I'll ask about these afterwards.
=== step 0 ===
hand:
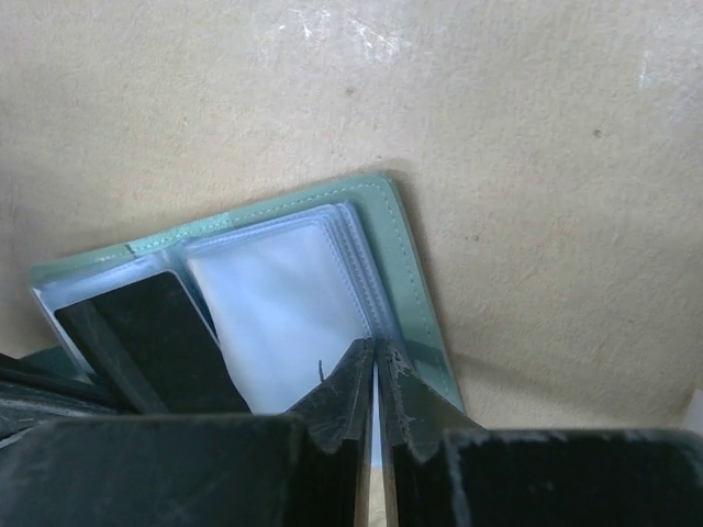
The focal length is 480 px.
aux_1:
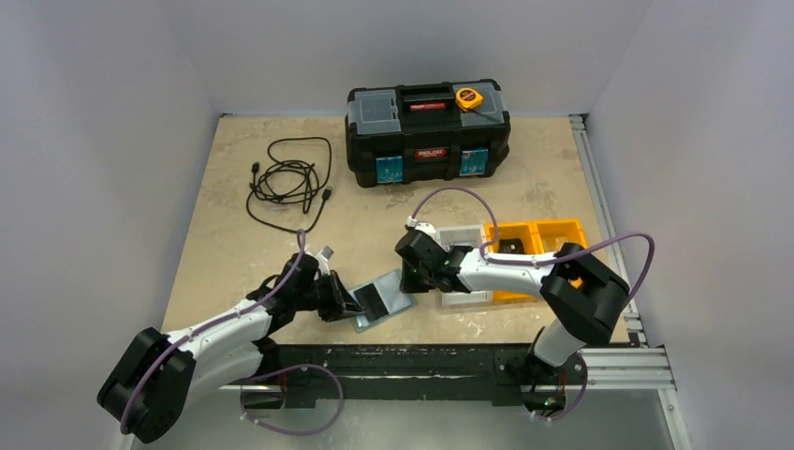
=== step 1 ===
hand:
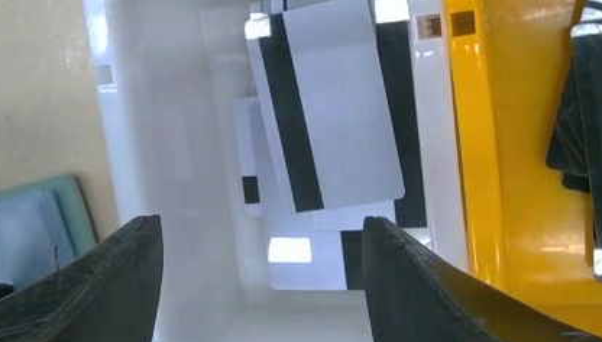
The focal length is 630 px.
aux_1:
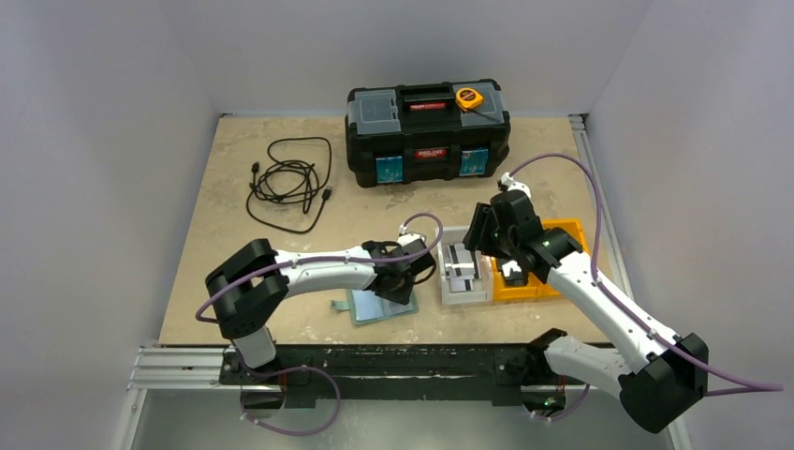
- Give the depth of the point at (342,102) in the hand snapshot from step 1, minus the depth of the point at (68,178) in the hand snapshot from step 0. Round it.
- 7cm.
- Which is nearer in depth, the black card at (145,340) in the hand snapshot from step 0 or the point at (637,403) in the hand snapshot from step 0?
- The point at (637,403) in the hand snapshot from step 0.
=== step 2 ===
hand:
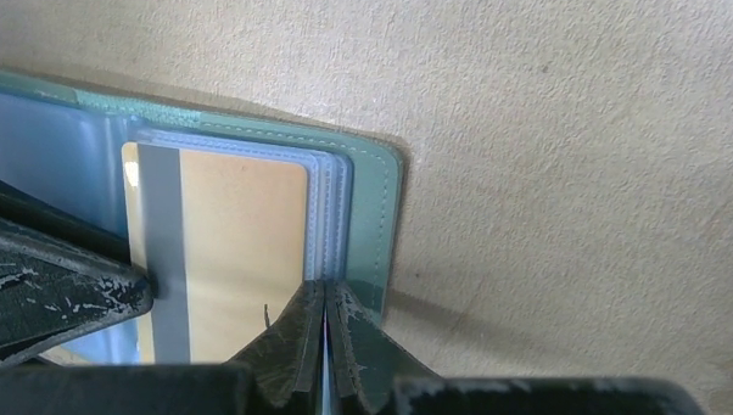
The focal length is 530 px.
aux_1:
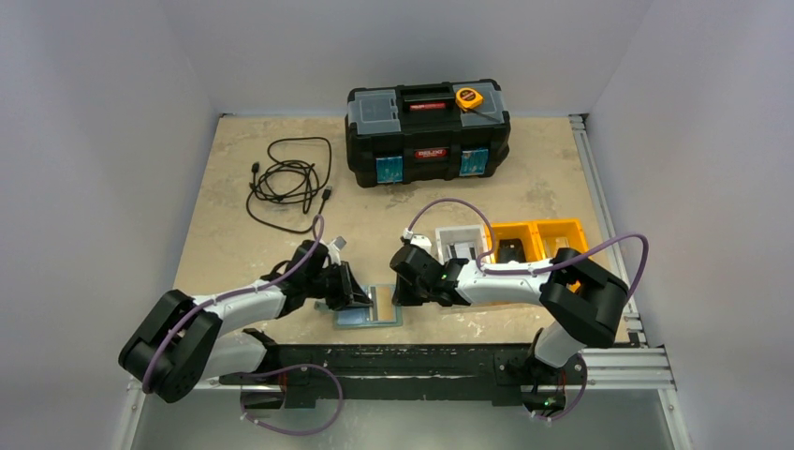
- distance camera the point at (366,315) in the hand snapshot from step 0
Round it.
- 15cm.
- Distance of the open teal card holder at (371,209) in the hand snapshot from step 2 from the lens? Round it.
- 14cm.
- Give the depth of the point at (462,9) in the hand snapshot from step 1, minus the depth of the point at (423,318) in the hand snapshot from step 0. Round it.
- 3cm.
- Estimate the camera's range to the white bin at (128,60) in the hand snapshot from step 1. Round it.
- 22cm.
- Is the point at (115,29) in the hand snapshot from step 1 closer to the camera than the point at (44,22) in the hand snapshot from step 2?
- No.
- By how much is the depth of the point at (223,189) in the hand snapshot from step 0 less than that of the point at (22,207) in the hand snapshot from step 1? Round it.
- 16cm.
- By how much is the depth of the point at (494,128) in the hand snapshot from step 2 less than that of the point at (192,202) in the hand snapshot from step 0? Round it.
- 5cm.
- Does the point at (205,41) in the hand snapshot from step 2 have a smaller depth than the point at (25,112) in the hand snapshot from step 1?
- Yes.
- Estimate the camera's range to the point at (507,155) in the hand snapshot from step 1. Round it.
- 26cm.
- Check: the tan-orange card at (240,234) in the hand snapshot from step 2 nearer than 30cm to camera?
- Yes.
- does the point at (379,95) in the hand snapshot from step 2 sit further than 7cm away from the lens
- Yes.
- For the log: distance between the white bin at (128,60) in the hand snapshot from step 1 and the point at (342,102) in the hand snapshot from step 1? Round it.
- 9cm.
